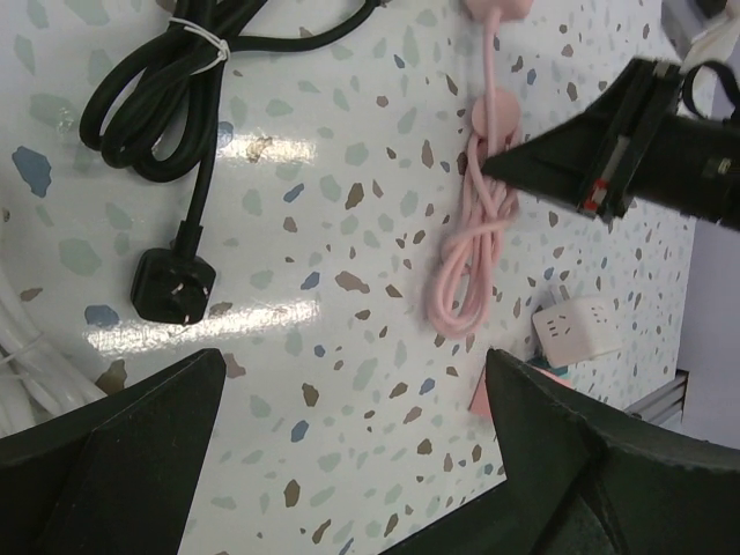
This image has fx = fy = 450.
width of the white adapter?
About 7.9 centimetres.

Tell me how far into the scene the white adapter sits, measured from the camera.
About 41.9 centimetres.

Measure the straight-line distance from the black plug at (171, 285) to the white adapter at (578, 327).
About 35.3 centimetres.

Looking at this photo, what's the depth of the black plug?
About 22.0 centimetres.

